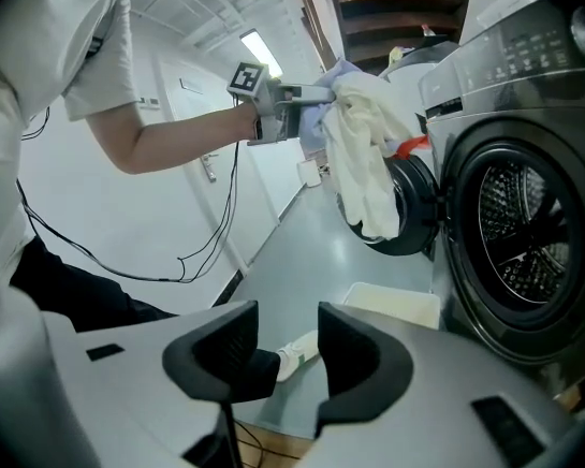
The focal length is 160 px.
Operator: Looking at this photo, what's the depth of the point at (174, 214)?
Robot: 0.861m
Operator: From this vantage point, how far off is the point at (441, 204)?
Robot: 0.387m
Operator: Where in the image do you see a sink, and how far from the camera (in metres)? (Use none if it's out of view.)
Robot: none
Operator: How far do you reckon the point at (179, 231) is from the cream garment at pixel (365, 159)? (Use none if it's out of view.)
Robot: 1.045m
